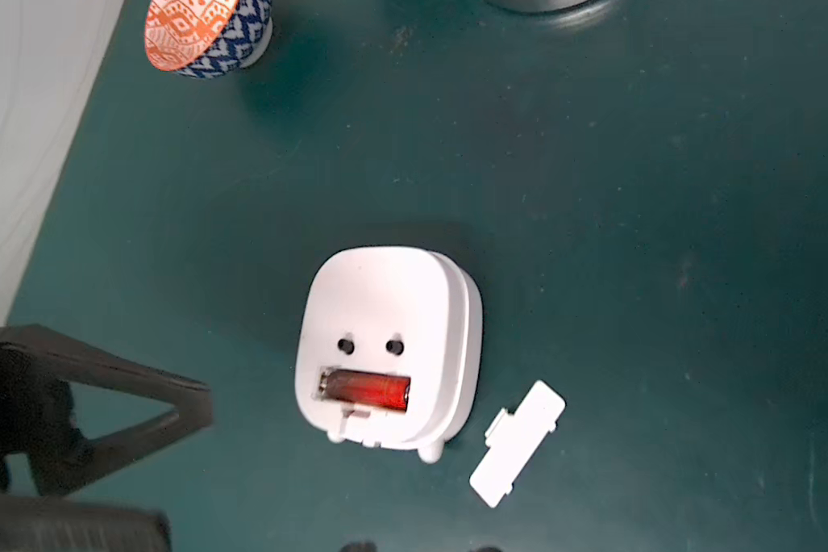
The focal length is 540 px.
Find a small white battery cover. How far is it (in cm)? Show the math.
Pixel: (518, 443)
Edge pixels: (476, 492), (550, 387)
Apparent size = √((550 - 476)² + (492 - 387)²) = 128 px
Physical size ≈ 5.9 cm
Distance from the camera = focal length · physical size / apparent size = 540 · 5.9 / 128 = 24.9 cm
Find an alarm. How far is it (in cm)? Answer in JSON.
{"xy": [389, 335], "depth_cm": 26.5}
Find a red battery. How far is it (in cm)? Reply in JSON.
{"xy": [368, 391], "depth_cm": 26.5}
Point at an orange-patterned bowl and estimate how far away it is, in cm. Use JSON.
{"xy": [204, 0], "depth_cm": 42.9}
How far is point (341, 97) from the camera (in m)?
0.380
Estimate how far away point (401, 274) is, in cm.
27.1
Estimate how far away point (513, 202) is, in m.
0.293
